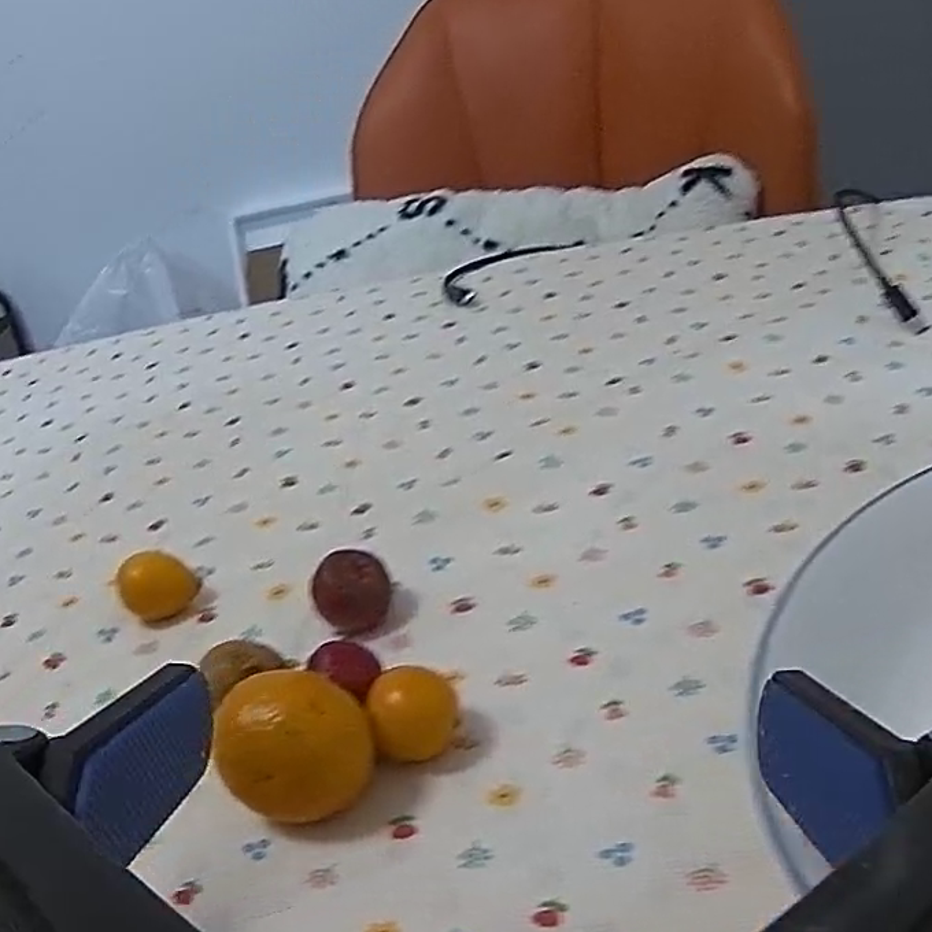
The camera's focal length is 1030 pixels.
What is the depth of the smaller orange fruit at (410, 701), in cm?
25.5
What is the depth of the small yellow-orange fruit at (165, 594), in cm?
35.1
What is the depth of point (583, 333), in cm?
47.9
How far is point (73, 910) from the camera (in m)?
0.062
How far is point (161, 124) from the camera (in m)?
1.735
